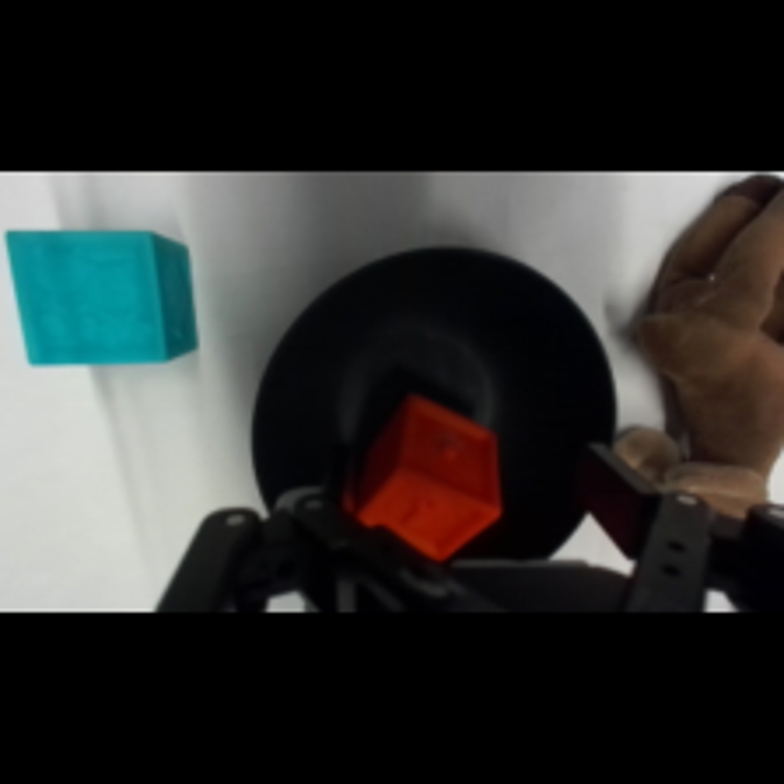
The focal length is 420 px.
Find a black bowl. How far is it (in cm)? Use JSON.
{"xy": [488, 337], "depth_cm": 25.2}
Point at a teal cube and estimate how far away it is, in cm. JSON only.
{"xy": [85, 299], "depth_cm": 18.8}
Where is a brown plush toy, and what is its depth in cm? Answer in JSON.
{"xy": [715, 323], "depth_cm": 22.2}
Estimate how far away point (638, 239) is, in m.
0.261
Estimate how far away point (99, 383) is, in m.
0.235
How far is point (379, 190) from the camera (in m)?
0.235
